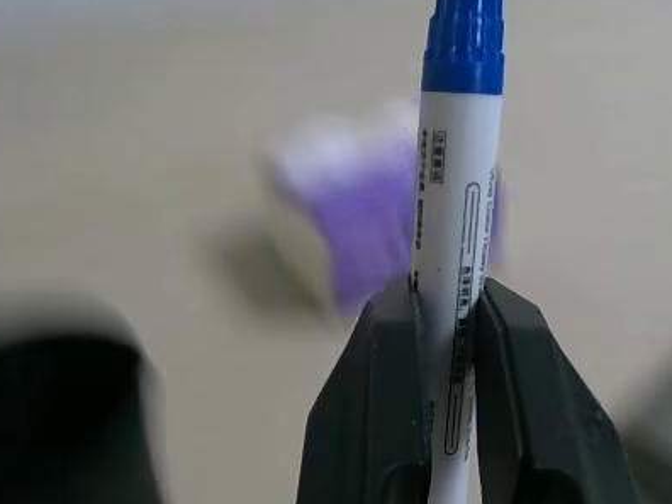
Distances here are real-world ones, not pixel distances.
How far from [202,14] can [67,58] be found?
0.194 m

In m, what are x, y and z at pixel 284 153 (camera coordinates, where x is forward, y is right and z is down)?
(0.380, -0.029, -0.055)

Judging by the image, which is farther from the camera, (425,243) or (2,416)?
(2,416)

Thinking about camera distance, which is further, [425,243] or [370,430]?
[425,243]

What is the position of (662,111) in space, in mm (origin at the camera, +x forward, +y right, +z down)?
(553, 279, -121)

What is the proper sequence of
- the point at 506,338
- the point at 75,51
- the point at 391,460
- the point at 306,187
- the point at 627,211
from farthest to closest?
the point at 75,51 > the point at 627,211 > the point at 306,187 > the point at 506,338 > the point at 391,460

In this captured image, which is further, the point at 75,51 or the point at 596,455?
the point at 75,51

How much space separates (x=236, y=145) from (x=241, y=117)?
0.054 meters

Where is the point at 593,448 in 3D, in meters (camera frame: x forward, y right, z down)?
(0.080, 0.032, 0.024)

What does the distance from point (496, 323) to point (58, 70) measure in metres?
0.718

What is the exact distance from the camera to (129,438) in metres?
0.166

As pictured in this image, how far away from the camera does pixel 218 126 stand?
57.8cm

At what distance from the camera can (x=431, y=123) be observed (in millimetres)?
110

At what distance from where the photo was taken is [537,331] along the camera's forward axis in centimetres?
10.0

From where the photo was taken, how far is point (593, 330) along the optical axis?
1.117 feet

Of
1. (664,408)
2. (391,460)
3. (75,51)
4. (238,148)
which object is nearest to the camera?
(391,460)

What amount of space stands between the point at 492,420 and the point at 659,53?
2.258 feet

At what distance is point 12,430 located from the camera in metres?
0.190

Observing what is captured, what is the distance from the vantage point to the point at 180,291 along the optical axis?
392mm

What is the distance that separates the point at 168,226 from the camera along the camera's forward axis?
0.450 meters

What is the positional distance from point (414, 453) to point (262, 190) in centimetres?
41.1

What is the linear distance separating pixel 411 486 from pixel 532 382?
23 millimetres

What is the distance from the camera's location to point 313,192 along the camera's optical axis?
0.349 metres
